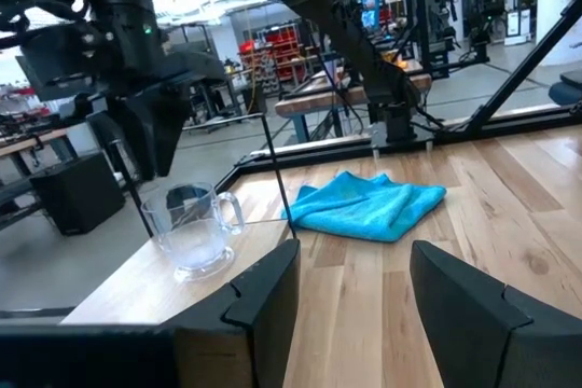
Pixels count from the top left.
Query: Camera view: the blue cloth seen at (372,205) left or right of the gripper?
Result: right
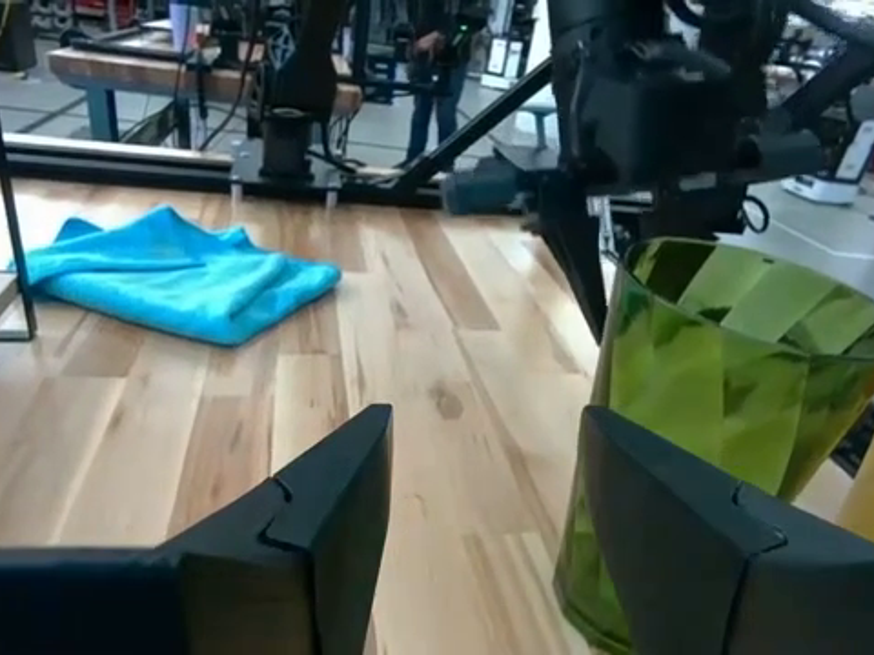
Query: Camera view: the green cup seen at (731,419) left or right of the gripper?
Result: right
